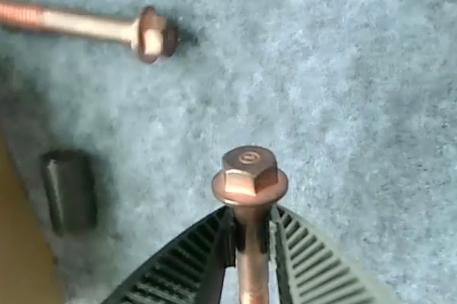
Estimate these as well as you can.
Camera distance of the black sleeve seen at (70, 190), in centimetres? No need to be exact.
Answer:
Depth: 16cm.
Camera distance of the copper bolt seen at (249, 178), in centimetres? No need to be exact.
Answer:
Depth: 10cm.
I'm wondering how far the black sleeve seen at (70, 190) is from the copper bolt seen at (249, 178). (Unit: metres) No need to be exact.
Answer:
Close to 0.10m.
